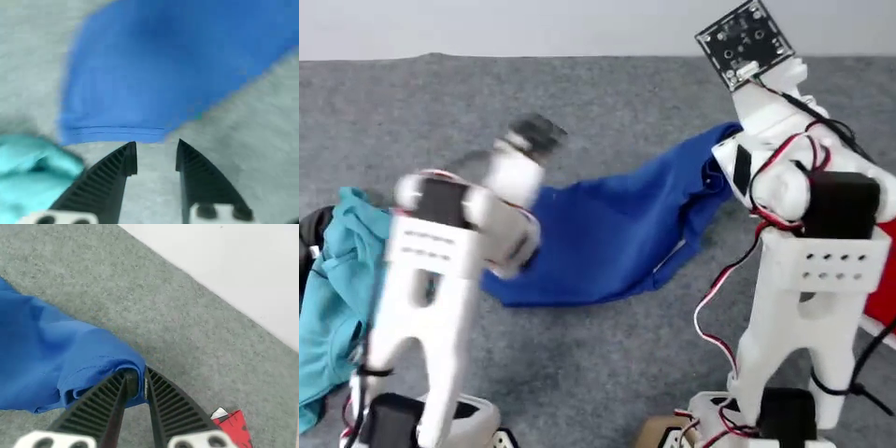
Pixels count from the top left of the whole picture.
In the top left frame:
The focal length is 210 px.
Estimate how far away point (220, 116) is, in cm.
23.8
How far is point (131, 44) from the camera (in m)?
0.233
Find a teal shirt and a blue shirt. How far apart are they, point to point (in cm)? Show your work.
Teal shirt: pixel (28, 172), depth ≈ 23.7 cm
Blue shirt: pixel (167, 69), depth ≈ 23.4 cm
Offset across the image ≈ 19.3 cm
Depth offset = 23.7 − 23.4 = 0.3 cm
Total distance = √(offset across the image² + depth offset²) = √(19.3² + 0.3²) = 19.3 cm
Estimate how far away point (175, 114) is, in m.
0.242
